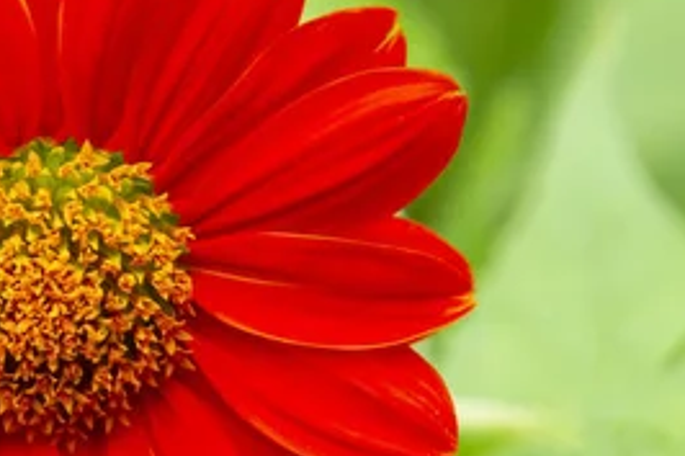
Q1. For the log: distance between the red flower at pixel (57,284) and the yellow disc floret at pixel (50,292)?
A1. Straight line: 1 millimeter.

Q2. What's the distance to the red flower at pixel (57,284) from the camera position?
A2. Estimated at 266 millimeters.

